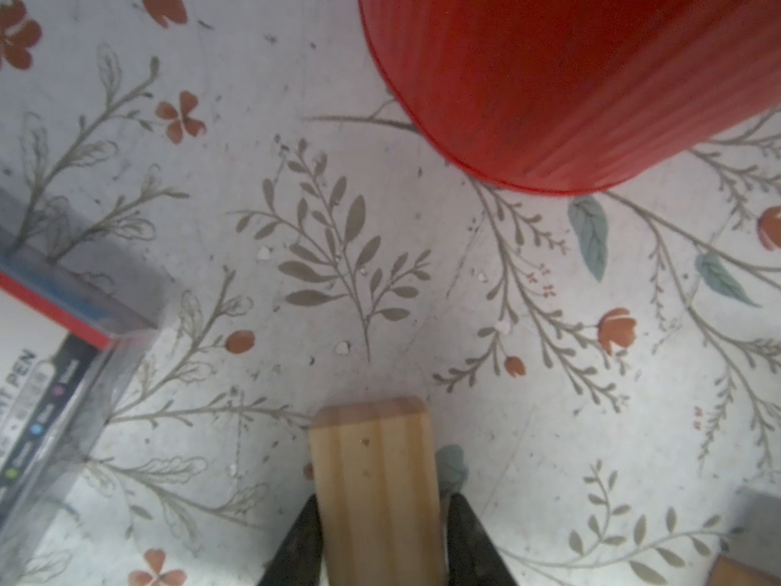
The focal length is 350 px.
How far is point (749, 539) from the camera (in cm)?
10.6
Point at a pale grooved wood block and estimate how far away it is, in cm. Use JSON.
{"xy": [372, 441], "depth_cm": 8.3}
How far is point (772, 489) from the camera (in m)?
0.10
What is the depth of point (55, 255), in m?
0.09
